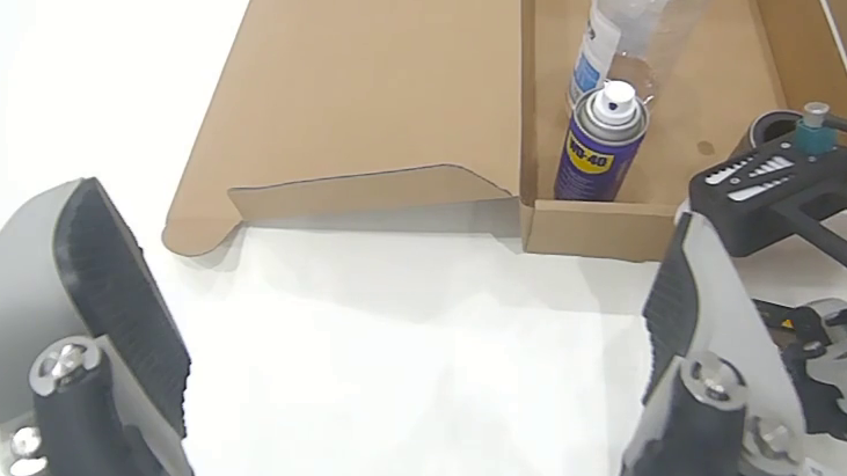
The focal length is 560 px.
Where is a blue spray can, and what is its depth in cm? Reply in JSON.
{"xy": [610, 122], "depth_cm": 31.5}
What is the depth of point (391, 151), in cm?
39.0
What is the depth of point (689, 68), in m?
0.455
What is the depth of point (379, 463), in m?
0.329
